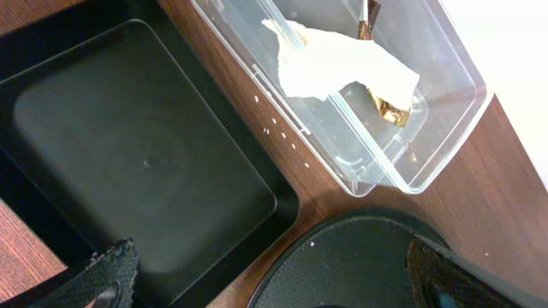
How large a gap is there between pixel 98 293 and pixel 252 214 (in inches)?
9.39

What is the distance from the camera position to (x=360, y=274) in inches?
14.04

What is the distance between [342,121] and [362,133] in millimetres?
114

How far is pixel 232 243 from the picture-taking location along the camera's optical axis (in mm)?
300

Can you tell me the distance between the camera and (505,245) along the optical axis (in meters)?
0.473

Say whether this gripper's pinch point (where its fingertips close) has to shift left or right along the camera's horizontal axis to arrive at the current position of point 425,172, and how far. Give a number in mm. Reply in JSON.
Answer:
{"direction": "right", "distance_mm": 154}

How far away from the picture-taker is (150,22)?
280 millimetres

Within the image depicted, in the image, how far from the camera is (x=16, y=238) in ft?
0.767

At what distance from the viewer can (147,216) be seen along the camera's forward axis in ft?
0.891

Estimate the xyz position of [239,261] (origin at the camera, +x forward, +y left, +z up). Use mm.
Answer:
(282, 36, -109)

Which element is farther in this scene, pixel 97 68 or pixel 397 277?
pixel 397 277

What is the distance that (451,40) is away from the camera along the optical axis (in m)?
0.323

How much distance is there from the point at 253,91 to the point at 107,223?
20.1 centimetres

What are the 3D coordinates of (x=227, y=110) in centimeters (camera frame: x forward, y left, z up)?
(29.1, 5.0, 4.6)

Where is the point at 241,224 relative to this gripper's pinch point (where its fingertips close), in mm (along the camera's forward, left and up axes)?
(210, 36, -43)

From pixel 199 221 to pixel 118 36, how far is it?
0.203 meters

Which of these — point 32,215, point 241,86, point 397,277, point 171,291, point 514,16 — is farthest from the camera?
point 514,16

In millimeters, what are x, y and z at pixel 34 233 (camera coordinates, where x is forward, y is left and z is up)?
(213, 186, -61)

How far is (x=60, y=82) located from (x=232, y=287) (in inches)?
10.31

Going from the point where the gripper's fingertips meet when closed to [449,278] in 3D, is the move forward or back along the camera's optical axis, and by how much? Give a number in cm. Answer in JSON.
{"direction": "back", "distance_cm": 2.2}

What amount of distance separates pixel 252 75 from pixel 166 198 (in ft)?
0.539

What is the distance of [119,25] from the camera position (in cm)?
27.3

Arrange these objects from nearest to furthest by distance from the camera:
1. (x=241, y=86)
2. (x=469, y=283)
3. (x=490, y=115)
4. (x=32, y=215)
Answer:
(x=469, y=283) < (x=32, y=215) < (x=241, y=86) < (x=490, y=115)

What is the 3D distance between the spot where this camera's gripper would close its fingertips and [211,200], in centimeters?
21.1

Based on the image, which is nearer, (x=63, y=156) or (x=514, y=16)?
(x=63, y=156)

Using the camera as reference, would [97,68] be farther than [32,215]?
Yes

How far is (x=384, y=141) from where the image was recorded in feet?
1.260
